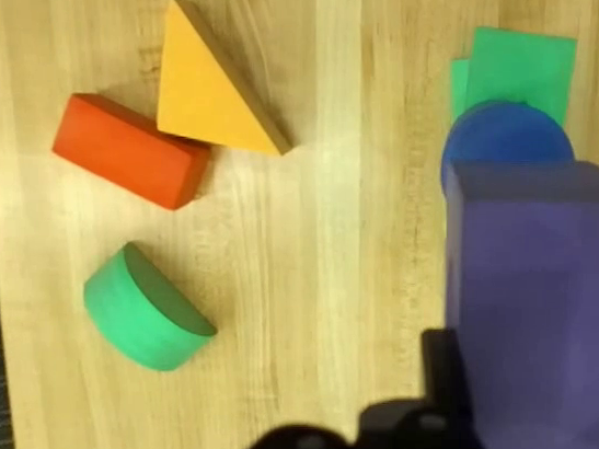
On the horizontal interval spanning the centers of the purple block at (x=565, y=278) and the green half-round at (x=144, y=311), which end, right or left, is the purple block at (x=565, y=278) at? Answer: Right
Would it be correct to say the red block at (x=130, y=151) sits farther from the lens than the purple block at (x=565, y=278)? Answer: Yes
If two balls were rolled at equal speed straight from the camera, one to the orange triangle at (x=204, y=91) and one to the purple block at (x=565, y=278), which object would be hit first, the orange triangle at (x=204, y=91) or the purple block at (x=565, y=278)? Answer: The purple block
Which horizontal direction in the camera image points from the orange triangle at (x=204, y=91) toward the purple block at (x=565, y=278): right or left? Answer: Right
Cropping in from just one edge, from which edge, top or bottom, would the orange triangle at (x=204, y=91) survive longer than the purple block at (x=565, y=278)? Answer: Bottom
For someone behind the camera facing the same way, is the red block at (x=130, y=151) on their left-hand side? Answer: Yes
